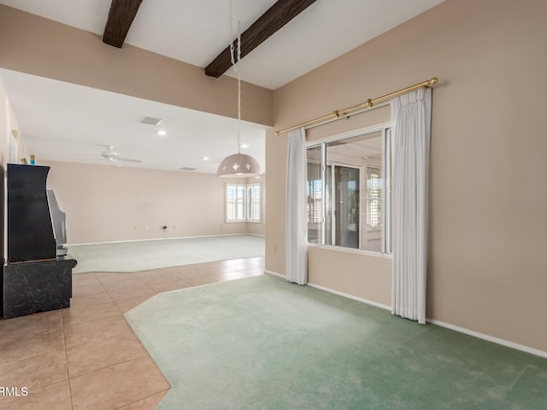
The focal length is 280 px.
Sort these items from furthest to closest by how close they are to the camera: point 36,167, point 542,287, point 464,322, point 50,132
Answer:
point 50,132 > point 36,167 > point 464,322 > point 542,287

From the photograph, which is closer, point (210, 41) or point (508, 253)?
point (508, 253)

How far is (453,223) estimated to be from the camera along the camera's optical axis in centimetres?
280

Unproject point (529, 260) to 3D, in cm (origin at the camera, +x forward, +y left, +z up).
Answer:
(236, -208, -45)

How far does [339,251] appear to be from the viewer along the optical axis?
12.9ft

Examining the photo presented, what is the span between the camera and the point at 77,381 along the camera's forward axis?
1944mm

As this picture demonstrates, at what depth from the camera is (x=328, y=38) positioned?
134 inches

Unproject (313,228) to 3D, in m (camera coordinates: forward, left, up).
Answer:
(4.44, -0.63, -0.36)

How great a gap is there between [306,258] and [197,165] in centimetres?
661

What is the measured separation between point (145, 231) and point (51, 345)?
320 inches

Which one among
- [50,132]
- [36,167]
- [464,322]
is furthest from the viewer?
[50,132]

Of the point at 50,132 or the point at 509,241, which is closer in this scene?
the point at 509,241

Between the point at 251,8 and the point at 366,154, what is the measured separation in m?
2.18

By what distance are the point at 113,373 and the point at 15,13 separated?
11.7 ft

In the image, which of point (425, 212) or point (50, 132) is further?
point (50, 132)

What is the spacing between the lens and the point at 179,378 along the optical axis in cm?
199

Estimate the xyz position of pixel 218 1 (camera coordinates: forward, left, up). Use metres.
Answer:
(2.75, 0.54, 1.98)

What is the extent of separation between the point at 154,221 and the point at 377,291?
8.91m

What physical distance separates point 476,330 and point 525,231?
99cm

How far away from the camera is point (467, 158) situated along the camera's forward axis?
106 inches

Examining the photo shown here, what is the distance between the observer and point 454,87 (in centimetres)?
277

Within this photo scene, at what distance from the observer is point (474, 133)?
104 inches

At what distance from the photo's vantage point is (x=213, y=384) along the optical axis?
192 cm
